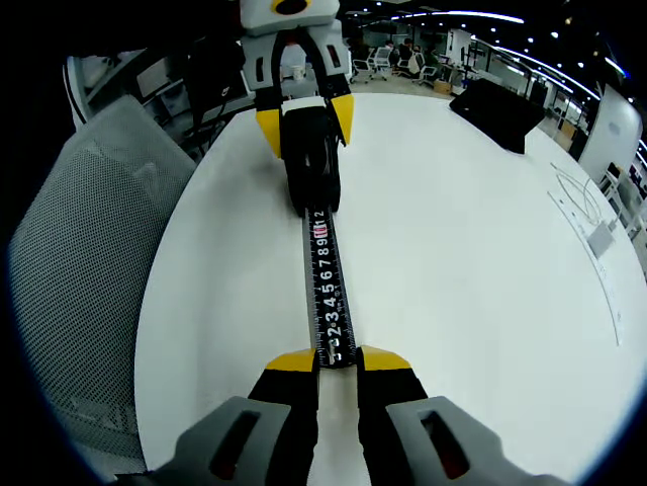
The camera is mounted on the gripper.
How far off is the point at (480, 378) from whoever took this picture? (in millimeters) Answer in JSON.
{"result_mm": 102}
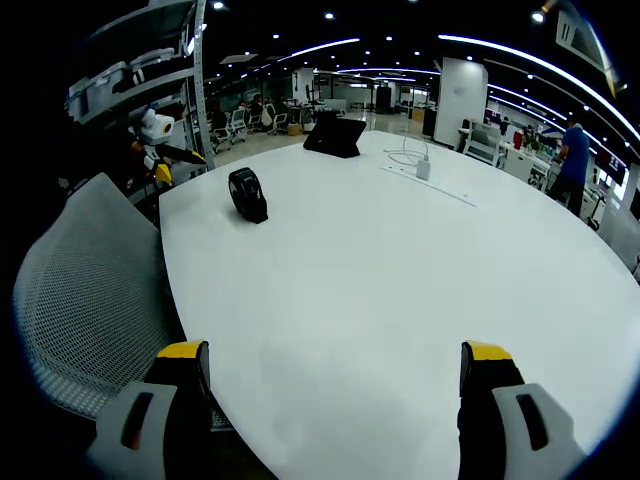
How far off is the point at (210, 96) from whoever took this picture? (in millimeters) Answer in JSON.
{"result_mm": 4317}
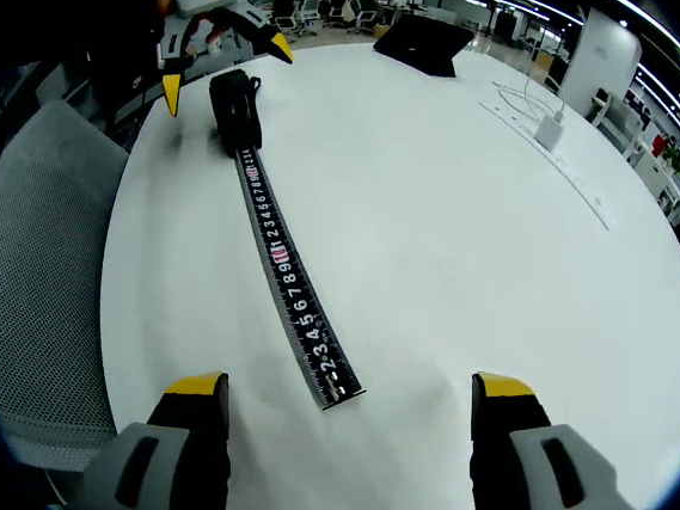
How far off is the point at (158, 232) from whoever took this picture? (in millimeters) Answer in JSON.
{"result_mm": 197}
